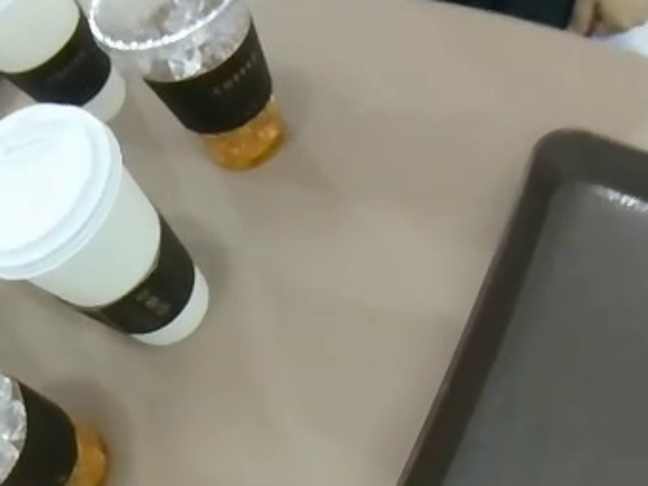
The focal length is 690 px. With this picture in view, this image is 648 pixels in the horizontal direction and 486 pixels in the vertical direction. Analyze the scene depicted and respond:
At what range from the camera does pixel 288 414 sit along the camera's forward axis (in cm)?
39.2

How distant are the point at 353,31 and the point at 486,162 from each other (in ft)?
0.502

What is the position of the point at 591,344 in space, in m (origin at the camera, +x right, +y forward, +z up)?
(0.153, 0.371, -0.053)

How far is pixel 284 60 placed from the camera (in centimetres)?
51.3

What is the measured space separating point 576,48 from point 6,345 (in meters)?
0.461

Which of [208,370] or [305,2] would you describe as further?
[305,2]

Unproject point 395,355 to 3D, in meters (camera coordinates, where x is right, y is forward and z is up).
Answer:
(0.042, 0.394, -0.064)

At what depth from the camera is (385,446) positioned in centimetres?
37.2

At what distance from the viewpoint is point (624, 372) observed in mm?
360

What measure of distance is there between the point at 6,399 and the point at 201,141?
0.257m

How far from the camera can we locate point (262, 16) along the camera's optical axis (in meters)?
0.540

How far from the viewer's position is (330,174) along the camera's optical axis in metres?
0.458

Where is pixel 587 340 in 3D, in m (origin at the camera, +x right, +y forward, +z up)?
(0.151, 0.372, -0.051)

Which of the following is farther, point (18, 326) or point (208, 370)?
point (18, 326)

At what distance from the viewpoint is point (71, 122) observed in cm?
30.2

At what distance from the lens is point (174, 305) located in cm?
39.2

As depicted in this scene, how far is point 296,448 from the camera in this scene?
382mm

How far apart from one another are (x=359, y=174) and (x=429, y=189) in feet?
0.158

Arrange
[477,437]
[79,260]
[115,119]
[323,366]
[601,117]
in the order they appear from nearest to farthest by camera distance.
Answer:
[79,260] → [477,437] → [323,366] → [601,117] → [115,119]

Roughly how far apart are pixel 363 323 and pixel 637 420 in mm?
170

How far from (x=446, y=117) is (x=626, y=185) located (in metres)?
0.127

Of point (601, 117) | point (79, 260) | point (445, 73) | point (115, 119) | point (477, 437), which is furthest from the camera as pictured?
point (115, 119)

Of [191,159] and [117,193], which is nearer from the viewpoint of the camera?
[117,193]
